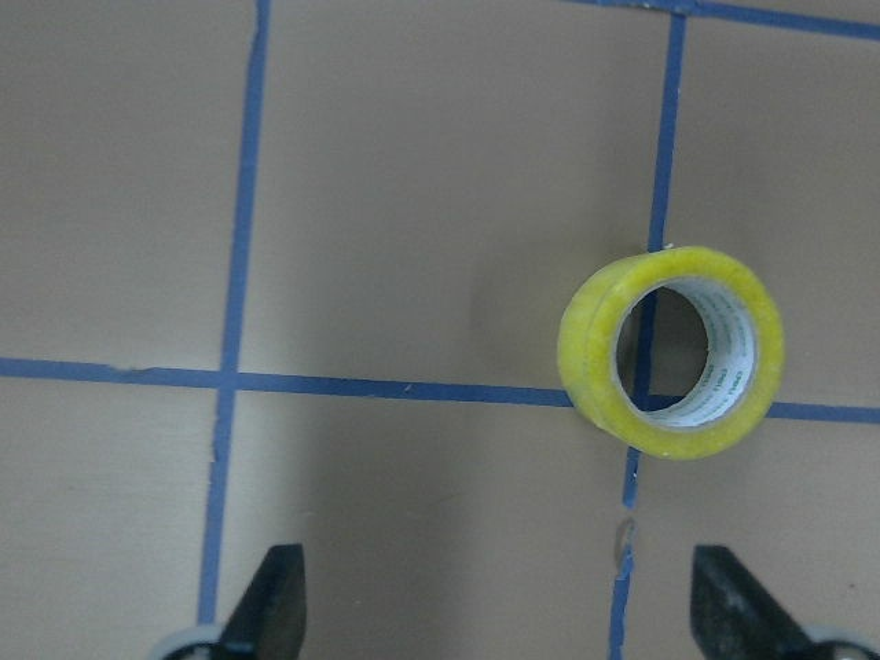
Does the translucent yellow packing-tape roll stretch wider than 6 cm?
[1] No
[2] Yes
2
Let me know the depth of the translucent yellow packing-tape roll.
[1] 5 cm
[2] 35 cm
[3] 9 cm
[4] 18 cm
2
